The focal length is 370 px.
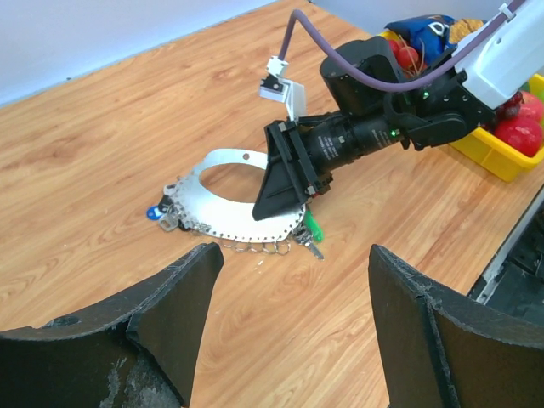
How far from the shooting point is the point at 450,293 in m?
0.09

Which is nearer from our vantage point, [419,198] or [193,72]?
[419,198]

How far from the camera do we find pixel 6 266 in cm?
44.5

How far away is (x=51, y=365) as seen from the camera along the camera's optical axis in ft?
0.16

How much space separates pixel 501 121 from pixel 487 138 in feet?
0.17

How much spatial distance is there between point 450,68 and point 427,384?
1.120 feet

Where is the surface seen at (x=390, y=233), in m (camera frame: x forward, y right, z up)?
(0.496, 0.163, -0.040)

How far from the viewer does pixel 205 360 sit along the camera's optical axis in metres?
0.39

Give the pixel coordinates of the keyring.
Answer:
[212,213]

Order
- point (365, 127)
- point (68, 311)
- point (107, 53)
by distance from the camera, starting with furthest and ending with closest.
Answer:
point (107, 53) > point (68, 311) > point (365, 127)

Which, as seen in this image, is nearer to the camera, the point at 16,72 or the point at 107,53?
the point at 16,72

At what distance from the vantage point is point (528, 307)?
1.414ft

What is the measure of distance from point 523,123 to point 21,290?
0.71 meters

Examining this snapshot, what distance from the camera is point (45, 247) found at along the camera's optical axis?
46.3cm

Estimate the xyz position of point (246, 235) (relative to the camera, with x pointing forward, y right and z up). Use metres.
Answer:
(0.471, -0.031, -0.041)

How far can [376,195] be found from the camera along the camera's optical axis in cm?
53.5

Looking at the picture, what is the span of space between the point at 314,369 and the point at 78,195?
0.38 meters

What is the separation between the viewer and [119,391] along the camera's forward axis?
6.8cm
